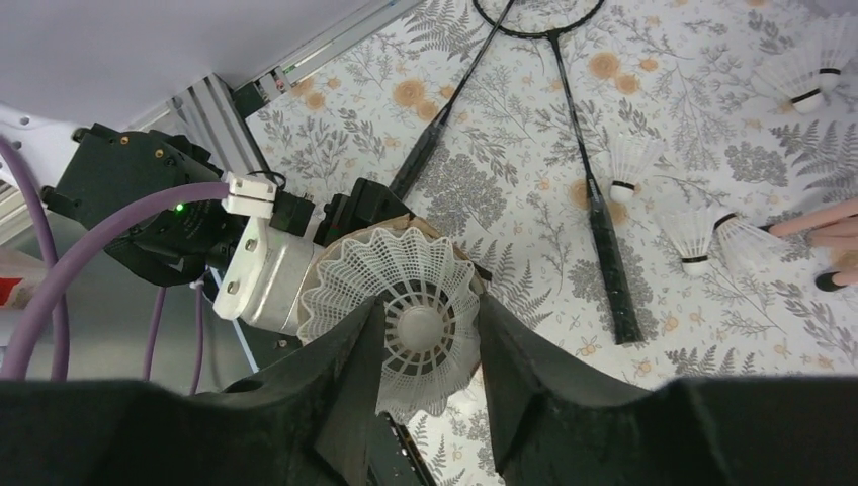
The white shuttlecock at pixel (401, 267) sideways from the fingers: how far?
For the white shuttlecock at pixel (401, 267): 1.0 centimeters to the left.

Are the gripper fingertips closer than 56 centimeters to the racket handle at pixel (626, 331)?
Yes.

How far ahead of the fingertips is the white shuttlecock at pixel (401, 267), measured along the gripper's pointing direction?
Approximately 1.2 centimeters.

